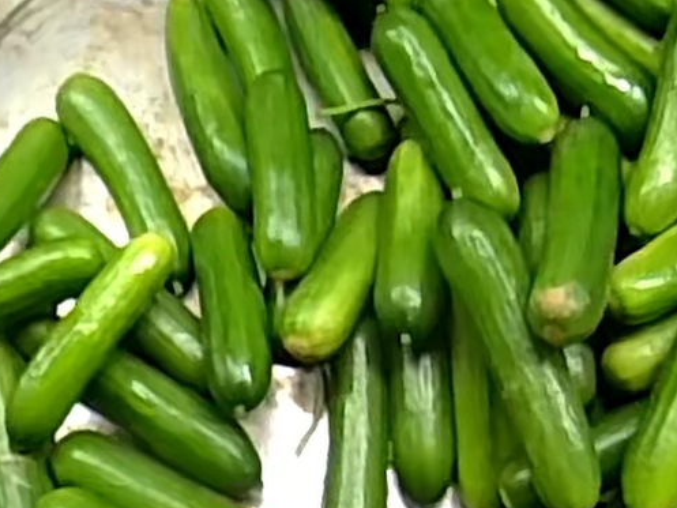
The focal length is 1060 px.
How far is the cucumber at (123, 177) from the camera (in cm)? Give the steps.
Endpoints: (68, 77), (188, 274)
True size ~ 11.8 cm
Size in pixels = sqrt((188 - 68)**2 + (274 - 77)**2) = 231 px
Distance from the camera = focal length * true size / size in pixels = 1060 * 11.8 / 231 = 54.1 cm
